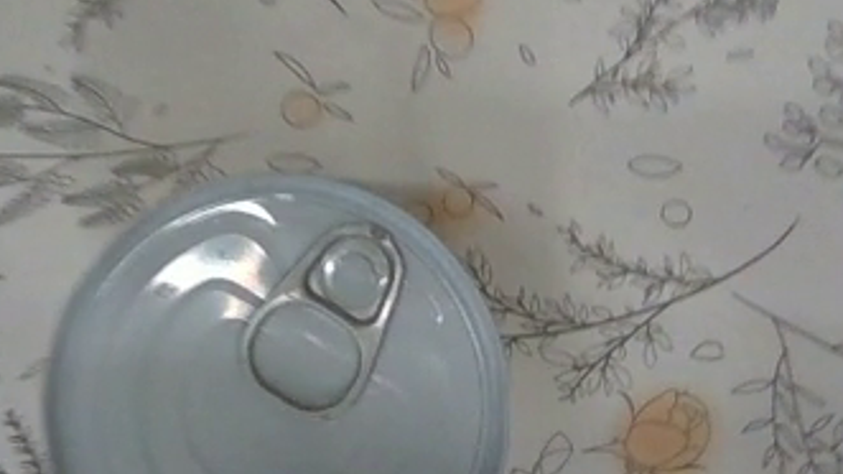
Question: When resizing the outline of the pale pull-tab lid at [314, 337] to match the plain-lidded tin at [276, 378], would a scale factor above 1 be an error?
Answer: No.

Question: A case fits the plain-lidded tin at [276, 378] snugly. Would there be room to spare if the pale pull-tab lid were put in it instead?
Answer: Yes.

